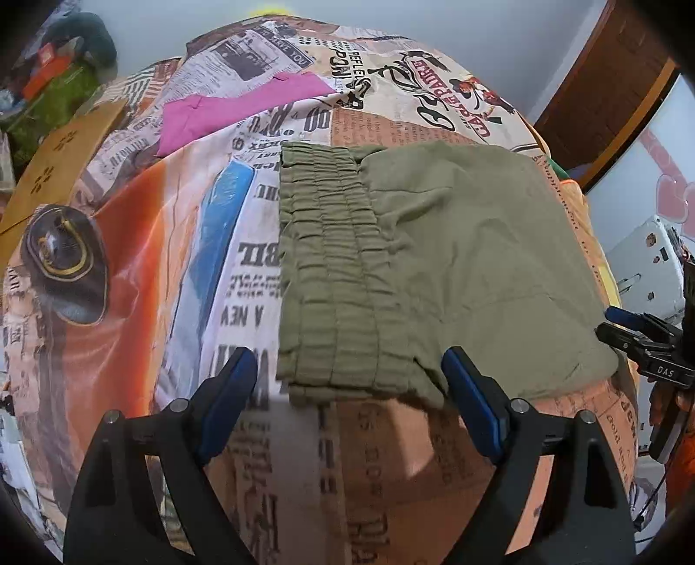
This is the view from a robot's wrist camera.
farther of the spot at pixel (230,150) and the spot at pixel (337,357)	the spot at pixel (230,150)
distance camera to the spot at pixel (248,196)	0.19 meters
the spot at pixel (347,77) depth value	0.42 meters
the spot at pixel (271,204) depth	0.18 meters
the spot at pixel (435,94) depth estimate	0.43 meters
